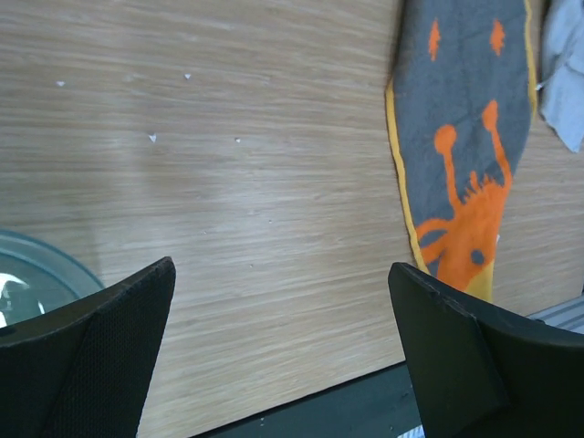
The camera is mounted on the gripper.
### How big is the depth gap between pixel (316,289) and pixel (157,365)?
2.6 inches

### How big is the depth gap between pixel (292,215) and pixel (464,407)?
9.6 inches

### How big is the depth gap between pixel (430,154) and pixel (172,255)?
4.6 inches

### distance camera pixel (189,337)
12.0 inches

### Using depth, how far is pixel (430,154) from pixel (157,365)?
13.6 inches

### dist pixel (316,289) to pixel (292,215)?
3.3 inches

